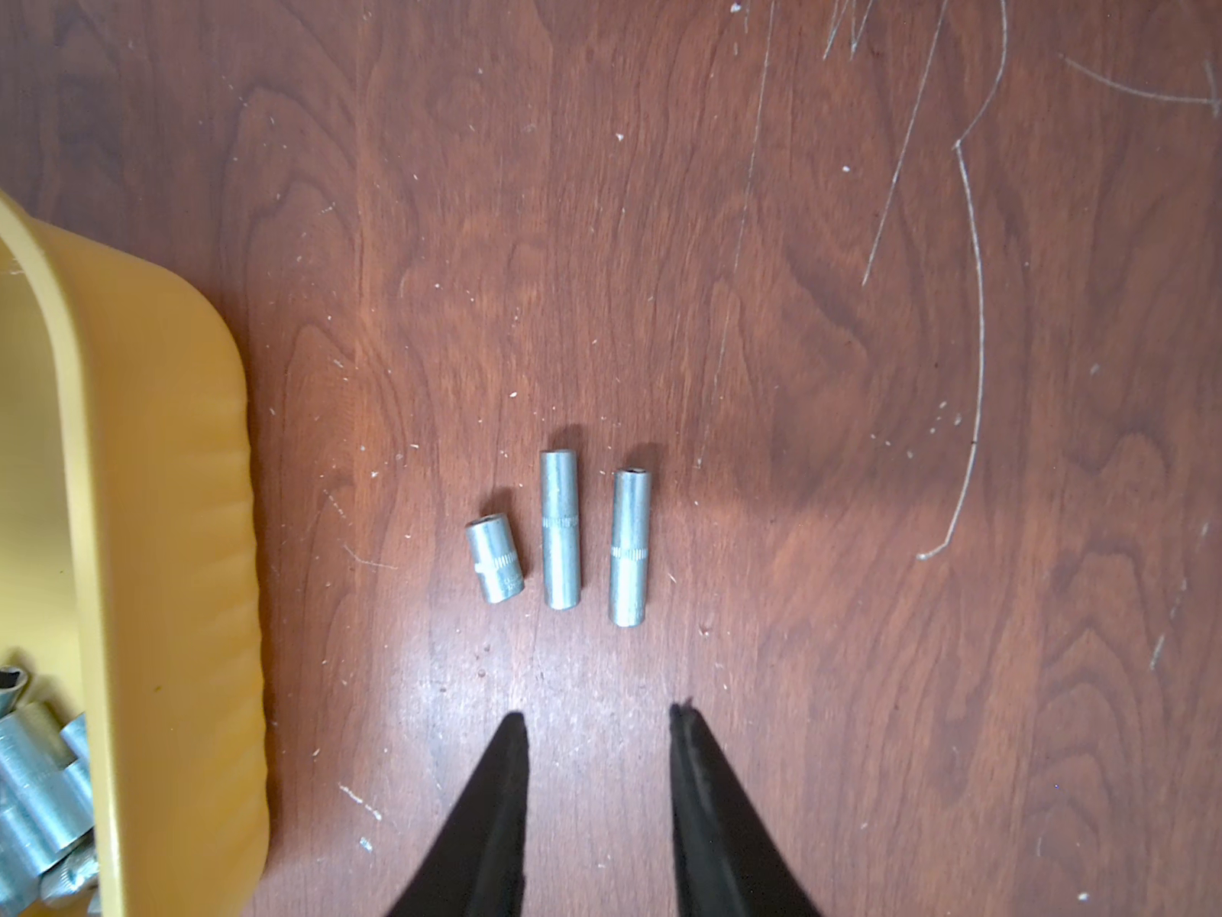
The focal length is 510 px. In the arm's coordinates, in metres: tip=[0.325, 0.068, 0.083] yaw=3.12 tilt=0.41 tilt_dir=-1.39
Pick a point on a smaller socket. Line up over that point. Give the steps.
Smaller socket: pixel (490, 539)
Where the gripper would land: (630, 612)
Error right in the image ≈ -0.043 m
Error up in the image ≈ 0.021 m
Image right, in the arm's axes = (cos(yaw), sin(yaw)) = (cos(3.12), sin(3.12)) = (-1.000, 0.022)
Image up, in the arm's axes = (-sin(yaw), cos(yaw)) = (-0.022, -1.000)
Move = error right × image right + error up × image up = -0.043 × (-1.000, 0.022) + 0.021 × (-0.022, -1.000) = (0.043, -0.022) m
Target = tip + move = (0.325, 0.068) + (0.043, -0.022) = (0.368, 0.046) m
Length of the move = √(0.043² + (-0.022)²) = 0.048 m
Lined up before the move (within 0.02 m)? 0.048 ≥ 0.02, so no
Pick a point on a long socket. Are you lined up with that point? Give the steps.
Long socket: pixel (557, 463)
Where the gripper would land: (630, 612)
Error right in the image ≈ -0.023 m
Error up in the image ≈ 0.044 m
Image right, in the arm's axes = (cos(yaw), sin(yaw)) = (cos(3.12), sin(3.12)) = (-1.000, 0.022)
Image up, in the arm's axes = (-sin(yaw), cos(yaw)) = (-0.022, -1.000)
Move = error right × image right + error up × image up = -0.023 × (-1.000, 0.022) + 0.044 × (-0.022, -1.000) = (0.022, -0.045) m
Target = tip + move = (0.325, 0.068) + (0.022, -0.045) = (0.347, 0.023) m
Length of the move = √(0.022² + (-0.045)²) = 0.050 m
Lined up (within 0.02 m)? 0.050 ≥ 0.02, so no
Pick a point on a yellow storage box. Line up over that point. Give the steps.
Yellow storage box: pixel (78, 498)
Where the gripper would land: (630, 612)
Error right in the image ≈ -0.121 m
Error up in the image ≈ 0.038 m
Image right, in the arm's axes = (cos(yaw), sin(yaw)) = (cos(3.12), sin(3.12)) = (-1.000, 0.022)
Image up, in the arm's axes = (-sin(yaw), cos(yaw)) = (-0.022, -1.000)
Move = error right × image right + error up × image up = -0.121 × (-1.000, 0.022) + 0.038 × (-0.022, -1.000) = (0.120, -0.041) m
Target = tip + move = (0.325, 0.068) + (0.120, -0.041) = (0.445, 0.027) m
Length of the move = √(0.120² + (-0.041)²) = 0.127 m
Lined up before the move (within 0.02 m)? 0.127 ≥ 0.02, so no
